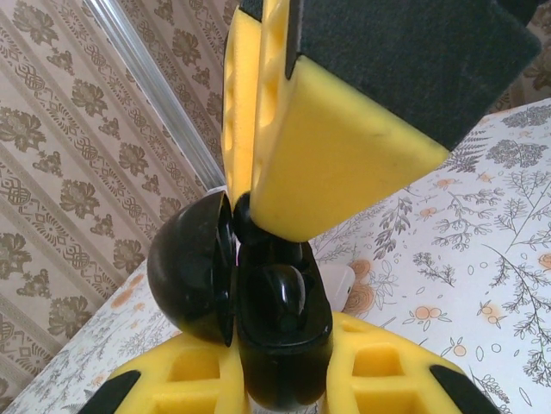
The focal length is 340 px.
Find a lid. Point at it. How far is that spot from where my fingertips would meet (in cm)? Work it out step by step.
Where the fingertips would meet: at (284, 330), depth ≈ 9.4 cm
Lid: at (192, 252), depth ≈ 6.6 cm
Ahead = object depth - fingertip depth = 6.6 - 9.4 = -2.8 cm
Right of the fingertips ≈ -1.9 cm
Down from the fingertips ≈ -2.6 cm
Total distance = √(ahead² + right² + down²) = √((-2.8)² + (-1.9)² + (-2.6)²) = 4.3 cm
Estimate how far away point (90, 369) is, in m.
0.42
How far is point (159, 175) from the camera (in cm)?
73.0
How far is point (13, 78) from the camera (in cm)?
52.6
